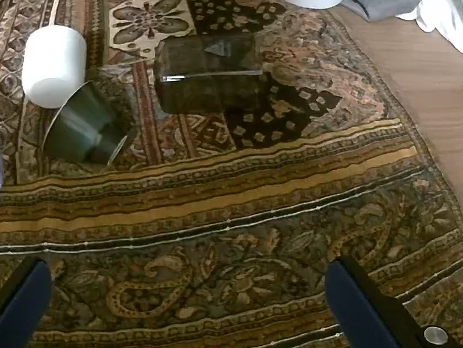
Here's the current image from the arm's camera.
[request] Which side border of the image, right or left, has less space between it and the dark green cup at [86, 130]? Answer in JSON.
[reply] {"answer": "left"}
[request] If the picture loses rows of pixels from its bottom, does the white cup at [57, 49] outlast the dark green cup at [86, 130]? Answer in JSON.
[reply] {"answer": "yes"}
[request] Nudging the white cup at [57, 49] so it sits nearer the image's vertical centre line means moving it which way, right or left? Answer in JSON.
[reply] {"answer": "right"}
